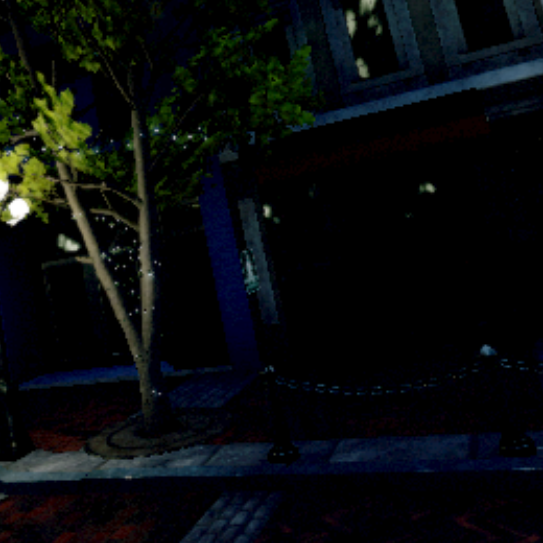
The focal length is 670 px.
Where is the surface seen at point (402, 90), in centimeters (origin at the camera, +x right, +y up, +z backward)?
(199, 288, -1057)

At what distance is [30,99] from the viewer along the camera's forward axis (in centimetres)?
747

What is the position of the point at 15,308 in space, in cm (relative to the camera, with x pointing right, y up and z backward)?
(-511, -69, -1309)

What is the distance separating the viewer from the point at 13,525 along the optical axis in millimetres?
6697

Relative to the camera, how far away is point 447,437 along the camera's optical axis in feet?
23.0

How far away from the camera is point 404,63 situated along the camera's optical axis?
10.5m

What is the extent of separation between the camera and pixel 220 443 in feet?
25.8

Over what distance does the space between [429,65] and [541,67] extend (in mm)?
1475

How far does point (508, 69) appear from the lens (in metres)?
9.82

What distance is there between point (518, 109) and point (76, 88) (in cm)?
750

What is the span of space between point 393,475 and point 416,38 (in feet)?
21.6

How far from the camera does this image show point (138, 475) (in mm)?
7129

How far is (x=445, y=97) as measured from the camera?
32.5ft

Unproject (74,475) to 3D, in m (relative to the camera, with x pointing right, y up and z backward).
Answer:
(-2.13, -2.07, -7.41)

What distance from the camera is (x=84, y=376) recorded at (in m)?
12.7

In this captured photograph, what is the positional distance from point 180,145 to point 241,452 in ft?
12.2
